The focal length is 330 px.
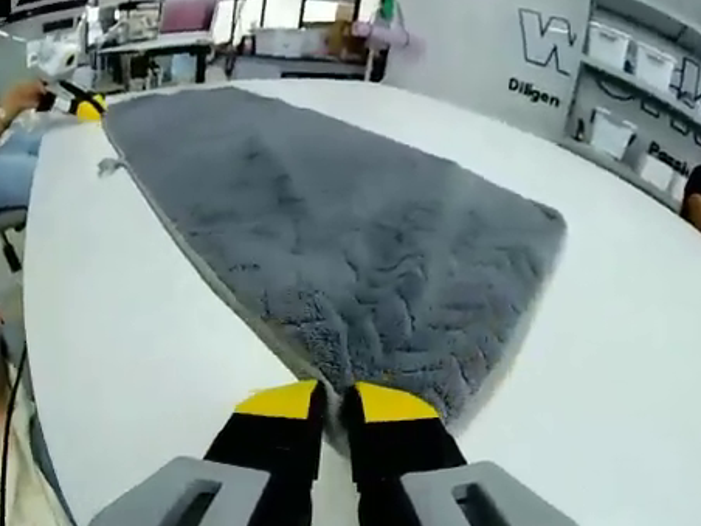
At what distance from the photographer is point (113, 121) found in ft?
1.22

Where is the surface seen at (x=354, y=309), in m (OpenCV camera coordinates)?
(0.002, 0.022, 0.154)

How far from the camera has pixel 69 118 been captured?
40.0cm

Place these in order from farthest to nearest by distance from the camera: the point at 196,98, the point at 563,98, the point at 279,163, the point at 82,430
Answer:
the point at 563,98
the point at 196,98
the point at 279,163
the point at 82,430

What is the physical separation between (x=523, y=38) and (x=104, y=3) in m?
6.21

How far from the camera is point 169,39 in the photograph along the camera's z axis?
0.71 m

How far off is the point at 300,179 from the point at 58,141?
1.273 ft

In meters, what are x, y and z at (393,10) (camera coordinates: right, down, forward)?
(0.381, -1.991, 2.031)

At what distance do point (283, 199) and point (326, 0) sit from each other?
4.67 m

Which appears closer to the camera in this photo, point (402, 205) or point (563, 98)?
point (402, 205)

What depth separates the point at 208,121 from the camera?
0.39 metres

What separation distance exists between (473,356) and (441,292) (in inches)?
1.65

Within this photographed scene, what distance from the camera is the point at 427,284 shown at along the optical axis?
6.95 inches

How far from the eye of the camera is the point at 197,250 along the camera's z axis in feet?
0.57

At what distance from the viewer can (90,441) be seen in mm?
80

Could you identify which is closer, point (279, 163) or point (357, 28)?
point (279, 163)

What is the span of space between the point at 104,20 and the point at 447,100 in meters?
5.61

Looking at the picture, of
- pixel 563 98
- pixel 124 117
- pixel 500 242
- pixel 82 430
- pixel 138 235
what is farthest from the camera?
pixel 563 98

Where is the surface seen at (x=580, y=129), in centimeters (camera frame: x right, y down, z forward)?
(164.1, -87.9, 174.8)

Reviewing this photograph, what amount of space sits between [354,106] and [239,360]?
0.65m

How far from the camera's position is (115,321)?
127 mm

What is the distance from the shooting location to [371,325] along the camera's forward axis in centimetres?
14.8

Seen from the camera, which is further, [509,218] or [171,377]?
[509,218]
